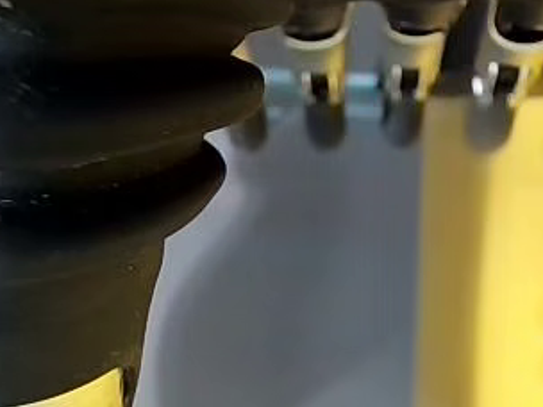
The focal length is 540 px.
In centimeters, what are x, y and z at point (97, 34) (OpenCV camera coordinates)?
(-1.7, -1.6, 5.5)

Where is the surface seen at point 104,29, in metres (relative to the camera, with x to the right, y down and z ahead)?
(-0.016, -0.017, 0.055)

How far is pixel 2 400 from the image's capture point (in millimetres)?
64

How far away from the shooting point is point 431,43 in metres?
0.130

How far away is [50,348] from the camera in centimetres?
6.4

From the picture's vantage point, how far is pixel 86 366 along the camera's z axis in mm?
68

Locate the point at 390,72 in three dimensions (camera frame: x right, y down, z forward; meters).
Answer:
(0.031, -0.035, 0.141)

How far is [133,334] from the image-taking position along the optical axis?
0.239 ft

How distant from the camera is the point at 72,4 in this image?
51 millimetres

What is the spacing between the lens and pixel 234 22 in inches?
2.68

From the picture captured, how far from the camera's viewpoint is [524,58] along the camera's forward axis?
11.9 cm

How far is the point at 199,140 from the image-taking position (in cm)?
7.4
